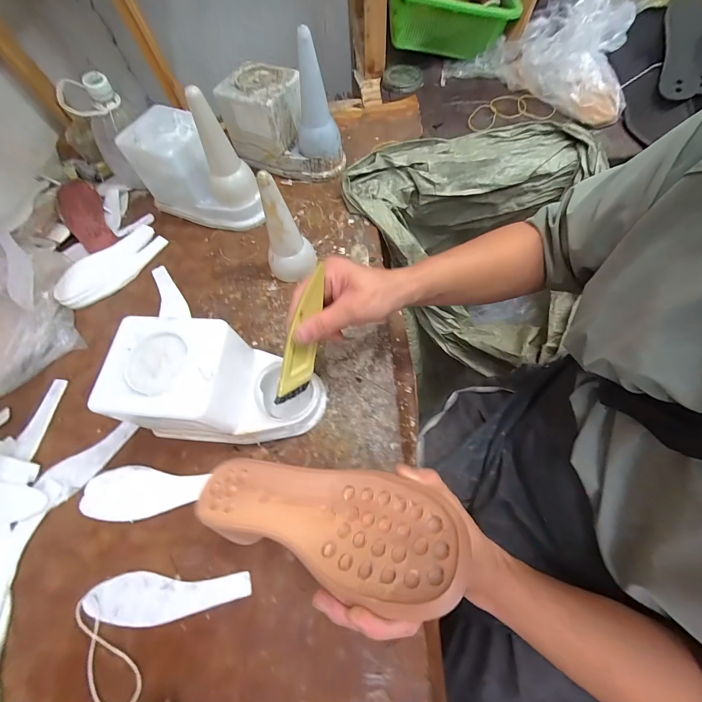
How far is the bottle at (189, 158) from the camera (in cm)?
47.6
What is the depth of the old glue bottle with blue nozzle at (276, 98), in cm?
51.3
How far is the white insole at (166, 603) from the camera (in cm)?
31.9
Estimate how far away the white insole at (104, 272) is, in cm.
48.6
